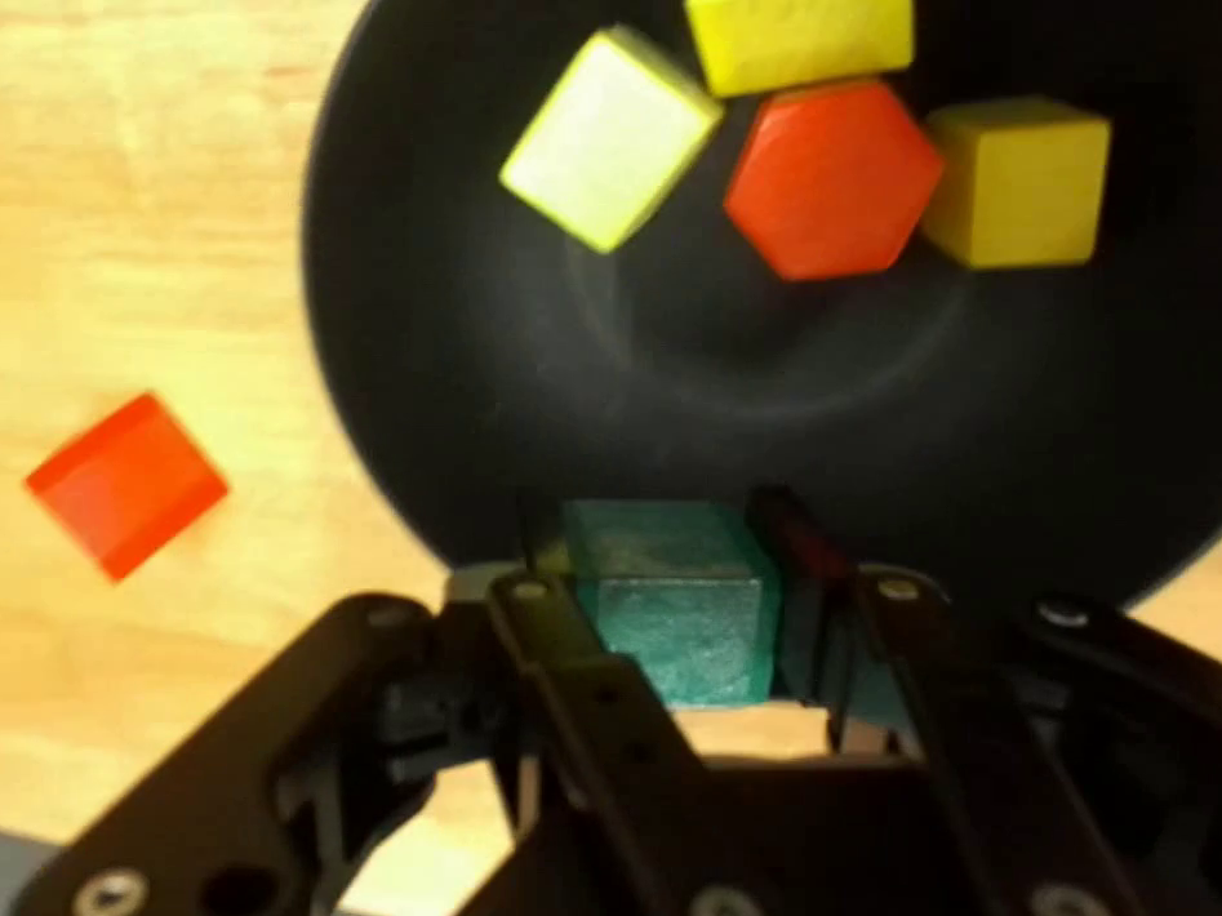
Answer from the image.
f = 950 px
Measured across, the red block located at (841,163) comes to 3.6 centimeters.
The green block located at (676,576) appears at a camera distance of 14.5 centimeters.
In this image, the depth of the red block located at (841,163) is roughly 17.9 centimeters.
Straight-line distance, the red block located at (841,163) to the black bowl located at (1026,423): 7.0 centimeters.
